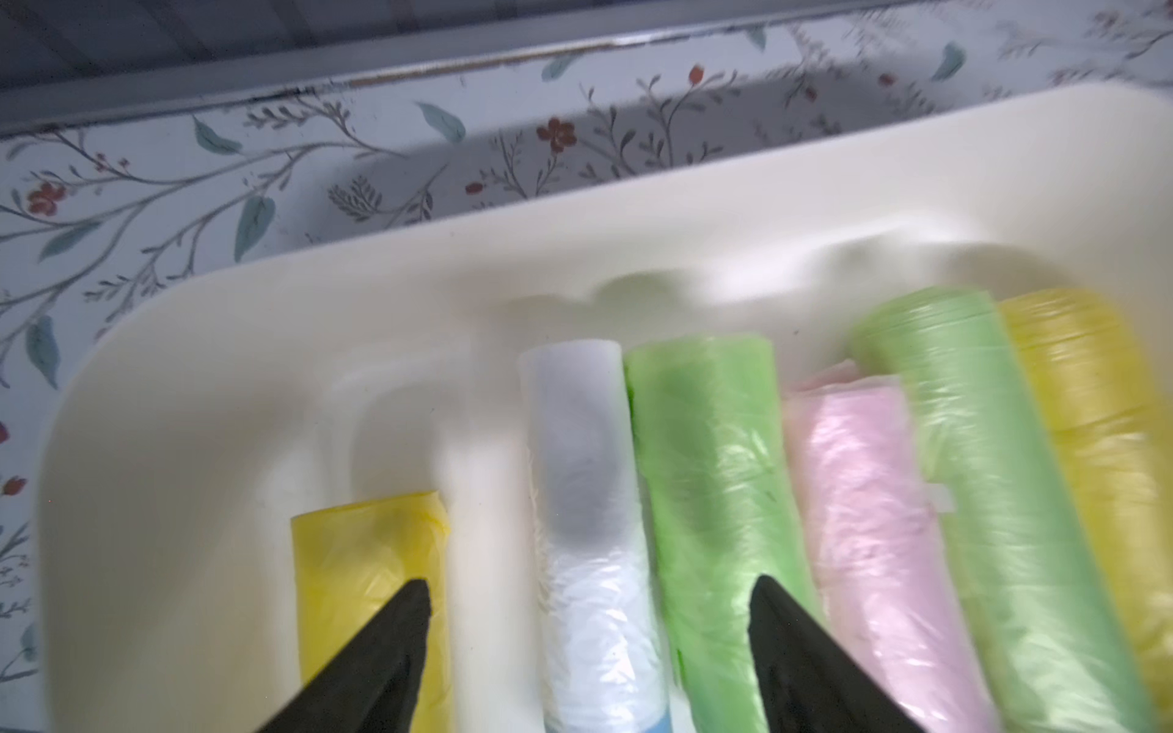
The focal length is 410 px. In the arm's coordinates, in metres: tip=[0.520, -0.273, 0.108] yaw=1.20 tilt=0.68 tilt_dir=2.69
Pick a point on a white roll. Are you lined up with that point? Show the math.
White roll: pixel (584, 483)
Going straight down, the gripper lands at: (579, 561)
Gap right in the image ≈ 0.001 m
Gap up in the image ≈ 0.023 m
Image right, in the arm's axes = (cos(yaw), sin(yaw)) = (cos(1.20), sin(1.20)) = (0.362, 0.932)
Image up, in the arm's axes = (-sin(yaw), cos(yaw)) = (-0.932, 0.362)
Move = gap right × image right + gap up × image up = 0.001 × (0.362, 0.932) + 0.023 × (-0.932, 0.362) = (-0.021, 0.009) m
Goal = tip + move = (0.520, -0.273) + (-0.021, 0.009) = (0.499, -0.264) m
Distance to move = √((-0.021)² + 0.009²) = 0.023 m
Lined up (within 0.02 m)? 0.023 ≥ 0.02, so no
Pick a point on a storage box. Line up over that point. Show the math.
Storage box: pixel (190, 393)
Going straight down, the gripper lands at: (579, 561)
Gap right in the image ≈ -0.126 m
Gap up in the image ≈ 0.050 m
Image right, in the arm's axes = (cos(yaw), sin(yaw)) = (cos(1.20), sin(1.20)) = (0.362, 0.932)
Image up, in the arm's axes = (-sin(yaw), cos(yaw)) = (-0.932, 0.362)
Move = gap right × image right + gap up × image up = -0.126 × (0.362, 0.932) + 0.050 × (-0.932, 0.362) = (-0.092, -0.099) m
Goal = tip + move = (0.520, -0.273) + (-0.092, -0.099) = (0.428, -0.372) m
Distance to move = √((-0.092)² + (-0.099)²) = 0.135 m
Lined up before moving (within 0.02 m)? 0.135 ≥ 0.02, so no
